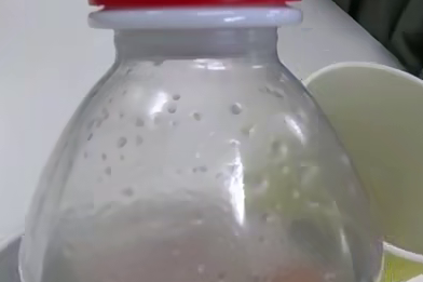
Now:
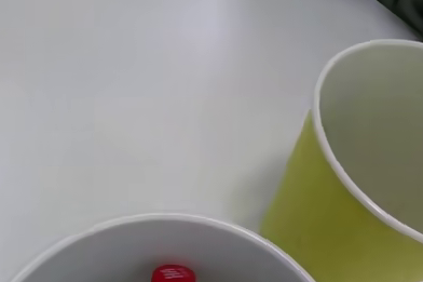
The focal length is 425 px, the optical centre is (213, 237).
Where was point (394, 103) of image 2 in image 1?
[374, 126]
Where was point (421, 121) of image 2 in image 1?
[398, 145]
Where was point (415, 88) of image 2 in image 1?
[394, 113]
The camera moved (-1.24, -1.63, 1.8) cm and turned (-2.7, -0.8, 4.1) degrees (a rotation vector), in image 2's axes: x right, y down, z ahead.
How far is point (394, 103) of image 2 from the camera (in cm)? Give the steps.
In image 1: (374, 126)
Lens distortion: small
Corrected for the turn = (374, 126) rotated by (2.7, 0.8, -4.1) degrees = (374, 92)
Shift in x = 374 - 394 = -20 px
Pixels from centre = 374 - 213 = 161 px
Depth = (focal length × move right - pixels from centre × move ahead) / shift = (425 × (-1.24) - 161 × 1.8) / (-20) = (-527 - 289.8) / (-20) = -816.8 / (-20) = 40.8 cm
